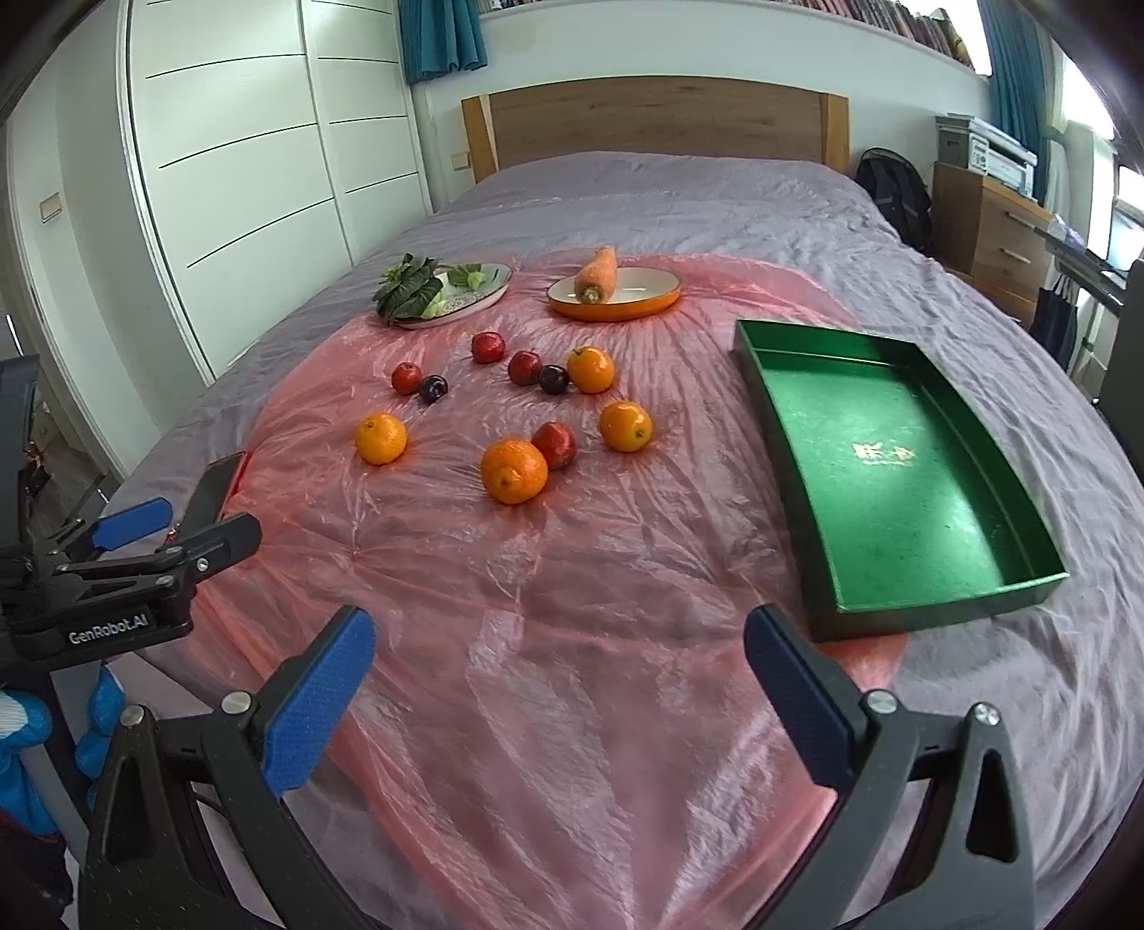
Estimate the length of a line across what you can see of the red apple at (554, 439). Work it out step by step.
Physical size ~ 3.4 cm
Edges: (543, 424), (570, 462)
Size in pixels = sqrt((570 - 543)**2 + (462 - 424)**2) = 47 px
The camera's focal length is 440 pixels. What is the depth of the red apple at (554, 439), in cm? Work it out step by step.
Depth = focal length * physical size / size in pixels = 440 * 3.4 / 47 = 31.8 cm
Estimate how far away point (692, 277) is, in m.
0.54
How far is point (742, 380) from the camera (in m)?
0.35
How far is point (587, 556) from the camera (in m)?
0.25
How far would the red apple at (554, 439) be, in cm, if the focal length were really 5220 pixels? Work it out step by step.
Depth = focal length * physical size / size in pixels = 5220 * 3.4 / 47 = 377.6 cm
